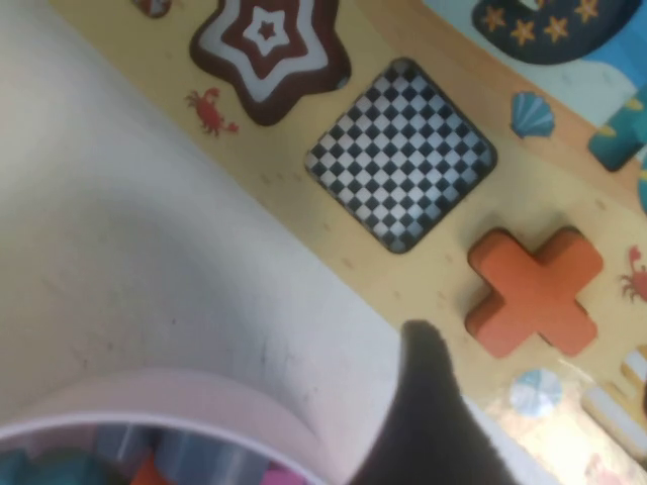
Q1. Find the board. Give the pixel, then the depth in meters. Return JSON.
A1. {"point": [288, 197], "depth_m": 0.14}

